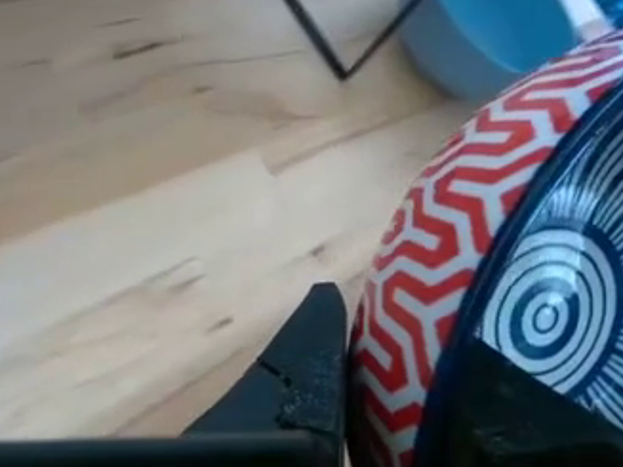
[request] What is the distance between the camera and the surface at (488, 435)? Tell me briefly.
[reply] The surface at (488, 435) lies at roughly 5.9 centimetres from the camera.
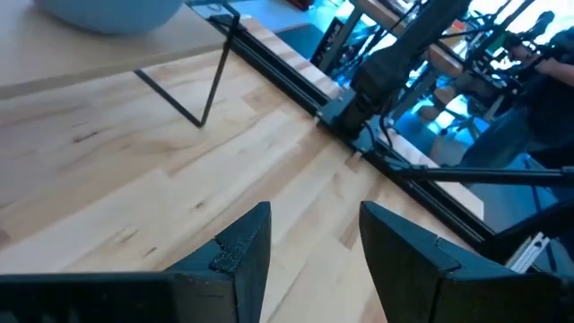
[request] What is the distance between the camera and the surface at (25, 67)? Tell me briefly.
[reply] The surface at (25, 67) lies at roughly 20.2 centimetres from the camera.
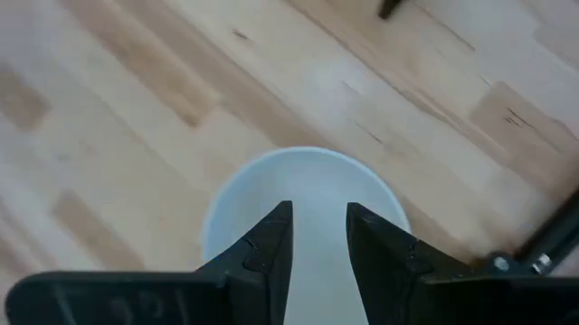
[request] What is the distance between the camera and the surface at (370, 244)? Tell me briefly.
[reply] The surface at (370, 244) lies at roughly 7.9 centimetres from the camera.
